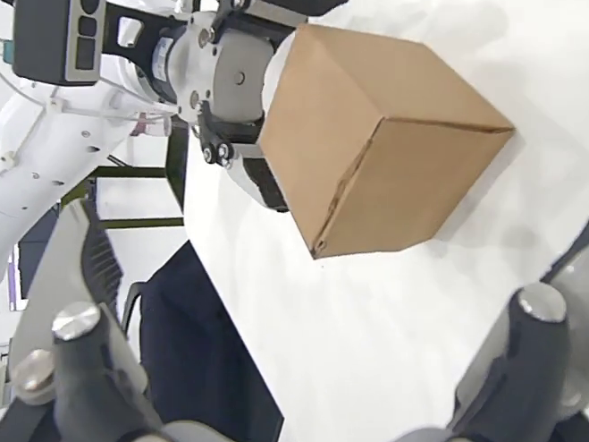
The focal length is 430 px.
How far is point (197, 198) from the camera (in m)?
0.622
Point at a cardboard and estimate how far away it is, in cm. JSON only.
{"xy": [375, 140], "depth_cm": 16.6}
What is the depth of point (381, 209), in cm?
20.0
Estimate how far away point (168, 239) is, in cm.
330.7
